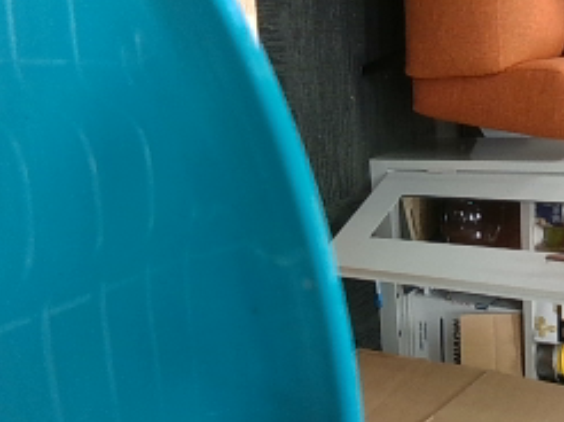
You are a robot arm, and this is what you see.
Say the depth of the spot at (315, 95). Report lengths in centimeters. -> 165.0
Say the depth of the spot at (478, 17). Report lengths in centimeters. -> 154.6
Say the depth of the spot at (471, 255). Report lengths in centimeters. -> 149.3
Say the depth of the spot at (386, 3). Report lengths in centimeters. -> 188.3
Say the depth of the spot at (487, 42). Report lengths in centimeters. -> 154.6
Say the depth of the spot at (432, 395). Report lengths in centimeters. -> 140.3
